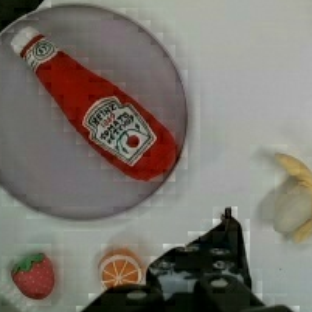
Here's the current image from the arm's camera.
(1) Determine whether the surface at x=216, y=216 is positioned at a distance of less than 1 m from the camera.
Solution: Yes
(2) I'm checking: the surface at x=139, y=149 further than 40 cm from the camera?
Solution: Yes
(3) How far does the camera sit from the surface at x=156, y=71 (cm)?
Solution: 55.0
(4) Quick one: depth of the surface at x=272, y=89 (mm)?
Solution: 543
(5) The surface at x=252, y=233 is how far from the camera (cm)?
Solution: 54.9
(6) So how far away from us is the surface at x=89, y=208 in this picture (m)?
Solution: 0.559
